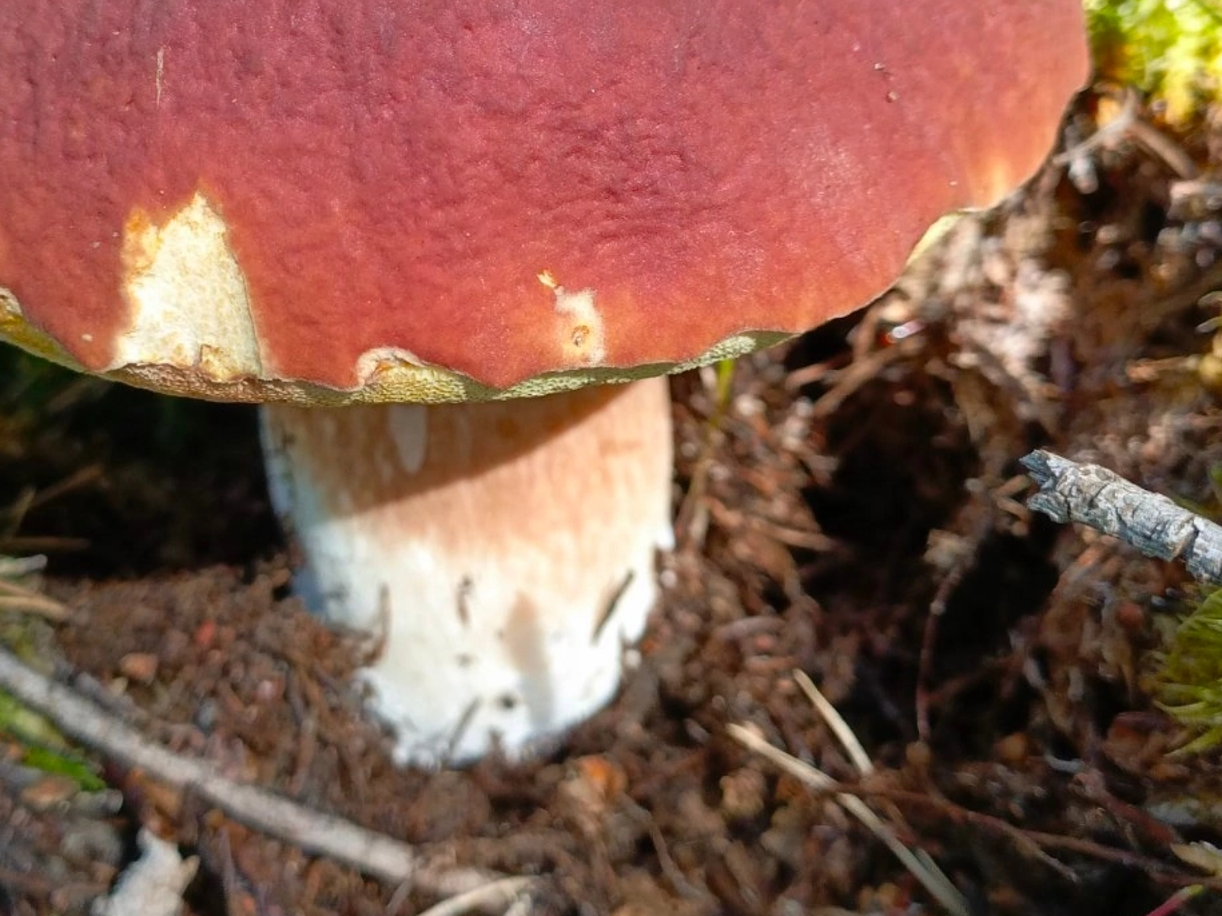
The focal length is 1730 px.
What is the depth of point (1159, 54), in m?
0.225
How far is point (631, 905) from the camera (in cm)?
21.7
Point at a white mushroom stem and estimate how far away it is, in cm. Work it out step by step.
Location: (484, 554)
Edges: (286, 521), (652, 573)
Apparent span = sqrt((652 - 286)^2 + (573 - 521)^2) = 370 px
True span ≈ 4.8 cm
Distance from the camera = focal length * true span / apparent span = 1730 * 4.8 / 370 = 22.4 cm
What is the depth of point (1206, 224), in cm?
22.0
